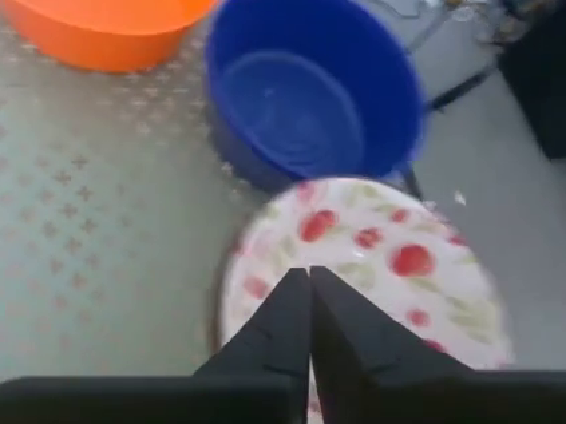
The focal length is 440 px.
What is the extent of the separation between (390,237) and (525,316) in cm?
175.0

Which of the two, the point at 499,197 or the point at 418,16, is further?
the point at 418,16

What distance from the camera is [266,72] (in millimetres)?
256

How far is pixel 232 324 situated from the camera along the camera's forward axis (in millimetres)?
137

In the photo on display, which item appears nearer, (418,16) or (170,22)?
(170,22)

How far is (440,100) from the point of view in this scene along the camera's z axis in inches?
74.80

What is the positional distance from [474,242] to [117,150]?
1.705 meters

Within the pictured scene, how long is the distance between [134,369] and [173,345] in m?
0.018

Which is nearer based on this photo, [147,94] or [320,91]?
[147,94]

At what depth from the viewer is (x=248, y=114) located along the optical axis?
245 mm

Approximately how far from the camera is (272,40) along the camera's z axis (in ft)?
0.833

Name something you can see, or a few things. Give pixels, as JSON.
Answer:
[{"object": "floral bowl", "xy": [360, 282]}]

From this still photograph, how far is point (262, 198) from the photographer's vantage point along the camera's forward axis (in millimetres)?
236

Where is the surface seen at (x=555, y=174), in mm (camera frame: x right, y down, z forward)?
(1282, -176, 2068)

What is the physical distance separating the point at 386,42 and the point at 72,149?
0.172 metres

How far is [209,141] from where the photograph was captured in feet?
0.761

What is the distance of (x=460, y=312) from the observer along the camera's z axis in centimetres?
20.2

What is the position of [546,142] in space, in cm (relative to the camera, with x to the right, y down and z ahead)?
(127.4, -33.7, 212.7)
